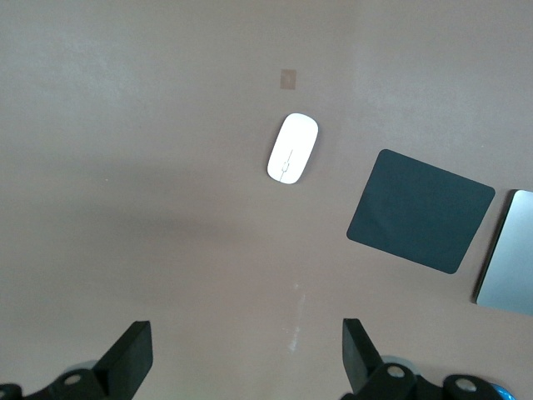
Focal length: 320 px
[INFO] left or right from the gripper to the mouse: right
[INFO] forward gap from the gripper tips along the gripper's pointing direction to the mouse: 365 mm
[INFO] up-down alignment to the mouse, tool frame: 137 mm up
